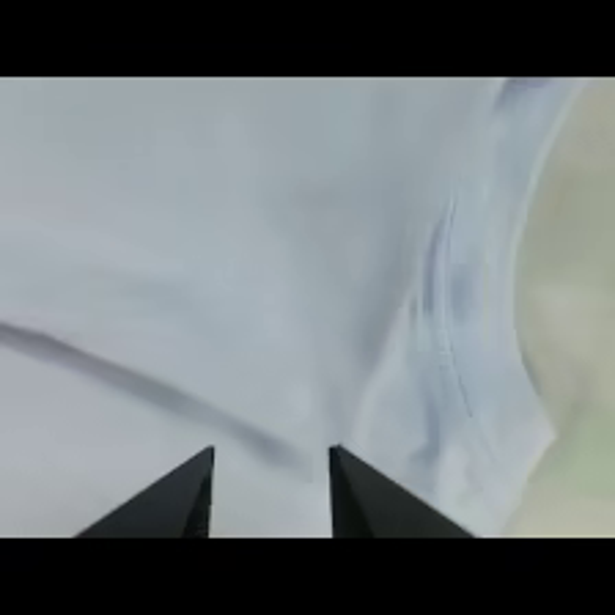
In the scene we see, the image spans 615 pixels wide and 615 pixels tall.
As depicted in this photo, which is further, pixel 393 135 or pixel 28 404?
pixel 28 404

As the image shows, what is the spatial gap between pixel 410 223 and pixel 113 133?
0.114 metres

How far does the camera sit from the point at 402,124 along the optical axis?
21.0cm

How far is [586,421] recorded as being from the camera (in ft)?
0.761

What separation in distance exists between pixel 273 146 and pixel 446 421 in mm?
122

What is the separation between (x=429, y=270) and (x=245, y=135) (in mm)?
81

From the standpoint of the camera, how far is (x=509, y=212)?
0.700ft

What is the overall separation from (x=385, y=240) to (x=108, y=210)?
10.7cm

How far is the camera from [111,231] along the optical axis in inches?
9.80

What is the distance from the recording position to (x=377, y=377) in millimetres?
245

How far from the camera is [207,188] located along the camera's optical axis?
23.4cm

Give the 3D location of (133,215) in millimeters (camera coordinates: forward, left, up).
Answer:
(245, 52, 49)

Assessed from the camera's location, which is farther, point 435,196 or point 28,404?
point 28,404

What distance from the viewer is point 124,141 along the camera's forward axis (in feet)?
0.770

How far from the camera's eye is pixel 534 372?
231 millimetres

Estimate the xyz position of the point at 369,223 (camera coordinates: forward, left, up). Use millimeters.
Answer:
(225, -37, 42)

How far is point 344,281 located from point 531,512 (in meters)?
0.118

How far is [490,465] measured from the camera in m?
0.246

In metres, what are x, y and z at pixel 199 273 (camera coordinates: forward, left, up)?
(0.246, 0.027, 0.027)

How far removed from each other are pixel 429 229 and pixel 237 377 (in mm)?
96
